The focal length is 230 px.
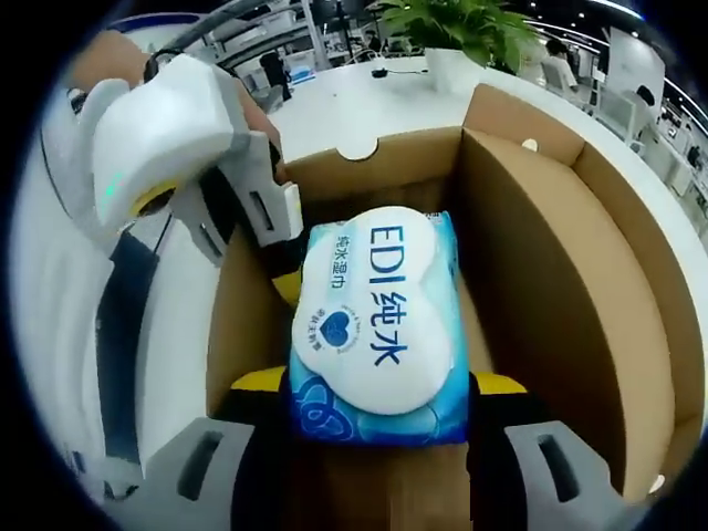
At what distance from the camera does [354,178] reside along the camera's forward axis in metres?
0.16

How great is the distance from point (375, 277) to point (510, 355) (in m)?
0.10

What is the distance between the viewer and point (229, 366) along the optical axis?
0.286ft

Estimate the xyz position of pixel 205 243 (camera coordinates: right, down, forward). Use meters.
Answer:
(-0.109, -0.017, 0.127)

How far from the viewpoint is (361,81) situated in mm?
625

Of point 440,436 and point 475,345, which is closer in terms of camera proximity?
point 440,436

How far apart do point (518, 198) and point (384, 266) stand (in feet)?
0.26

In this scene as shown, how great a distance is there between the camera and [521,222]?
0.10m

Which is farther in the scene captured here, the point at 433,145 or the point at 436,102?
the point at 436,102

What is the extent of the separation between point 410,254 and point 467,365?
5.8 centimetres

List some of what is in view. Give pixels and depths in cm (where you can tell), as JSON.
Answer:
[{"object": "raised lid", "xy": [636, 242]}, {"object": "open brown cardboard shoe box", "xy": [553, 253], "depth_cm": 7.9}, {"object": "green plant", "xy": [454, 28]}]

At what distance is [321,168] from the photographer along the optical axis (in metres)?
0.15

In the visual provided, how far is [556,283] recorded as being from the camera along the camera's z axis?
3.10 inches

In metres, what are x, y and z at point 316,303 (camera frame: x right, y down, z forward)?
(-0.024, 0.016, 0.105)

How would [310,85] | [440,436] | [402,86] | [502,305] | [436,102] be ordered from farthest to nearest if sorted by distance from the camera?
1. [310,85]
2. [402,86]
3. [436,102]
4. [502,305]
5. [440,436]

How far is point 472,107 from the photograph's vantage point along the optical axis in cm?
12.5

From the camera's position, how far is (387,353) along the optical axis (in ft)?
0.29

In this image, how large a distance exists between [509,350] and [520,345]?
13mm
